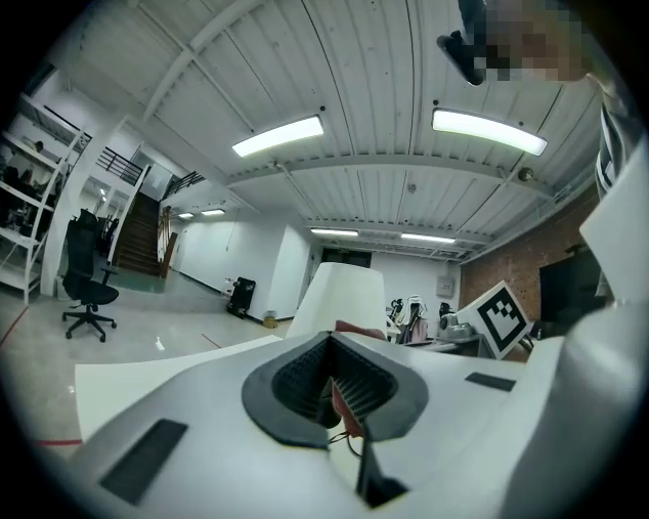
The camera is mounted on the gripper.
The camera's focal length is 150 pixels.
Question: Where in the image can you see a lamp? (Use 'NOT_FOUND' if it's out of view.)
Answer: (346, 298)

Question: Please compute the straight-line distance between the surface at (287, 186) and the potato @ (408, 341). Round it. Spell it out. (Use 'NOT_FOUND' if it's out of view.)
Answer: NOT_FOUND

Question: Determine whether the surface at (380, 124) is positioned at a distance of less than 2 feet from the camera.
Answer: No.

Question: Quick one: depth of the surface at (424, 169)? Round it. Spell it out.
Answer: Five feet.

